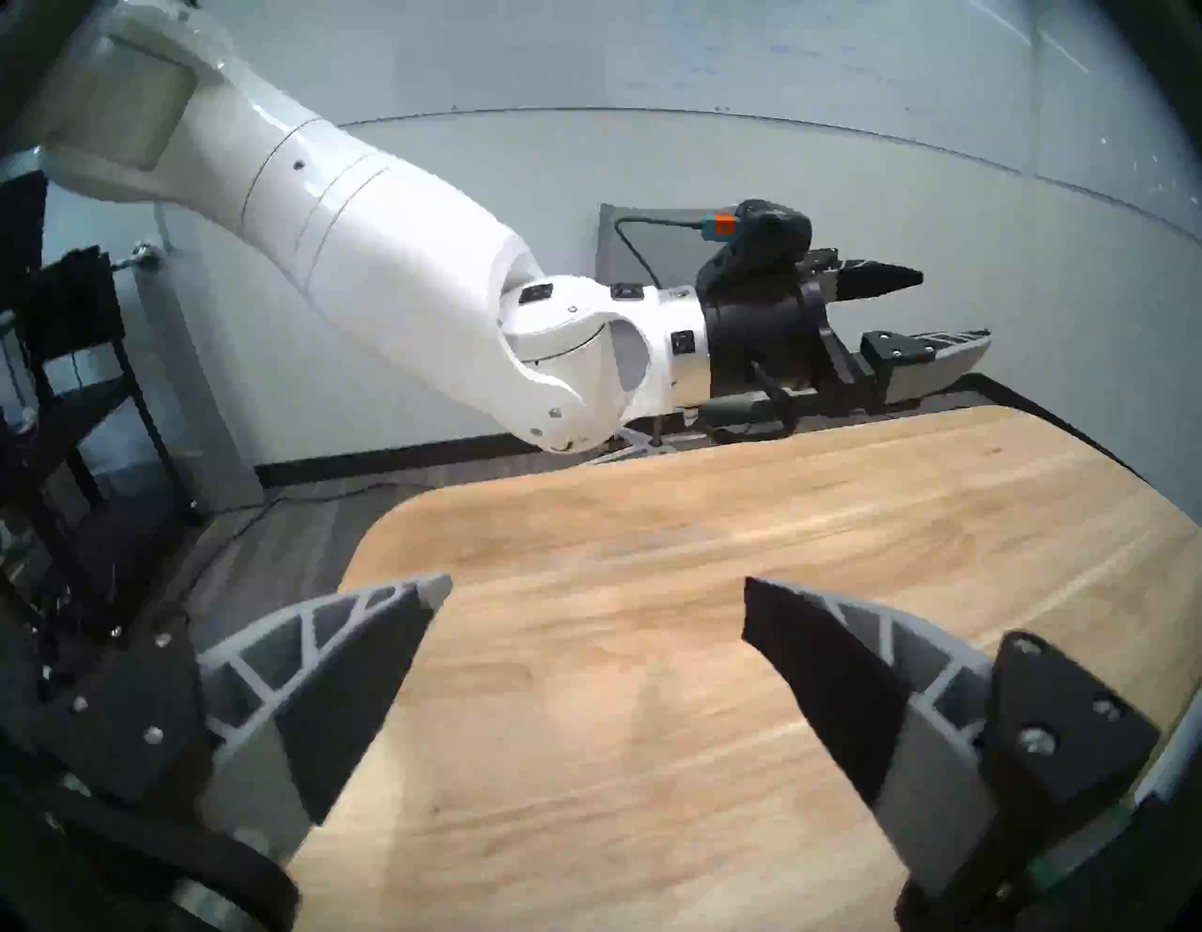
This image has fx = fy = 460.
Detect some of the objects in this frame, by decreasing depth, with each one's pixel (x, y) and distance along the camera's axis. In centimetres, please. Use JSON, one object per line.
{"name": "gray panel", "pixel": [221, 478], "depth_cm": 154.8}
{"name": "gray panel", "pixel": [676, 256], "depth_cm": 138.4}

